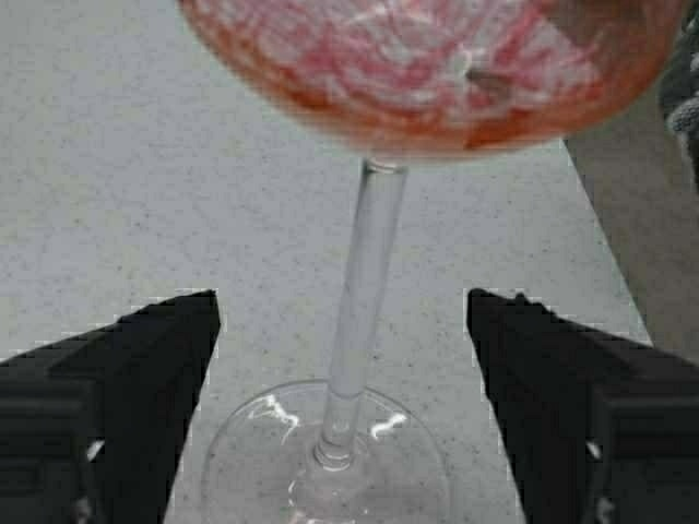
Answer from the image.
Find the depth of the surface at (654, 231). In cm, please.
~179.9 cm
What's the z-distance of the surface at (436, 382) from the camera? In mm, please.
~220 mm
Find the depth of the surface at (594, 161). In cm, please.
~203.4 cm
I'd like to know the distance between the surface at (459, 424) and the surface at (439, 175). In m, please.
~0.136 m
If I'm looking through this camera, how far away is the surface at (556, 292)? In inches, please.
~10.2 in
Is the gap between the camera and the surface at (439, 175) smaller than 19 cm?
nope
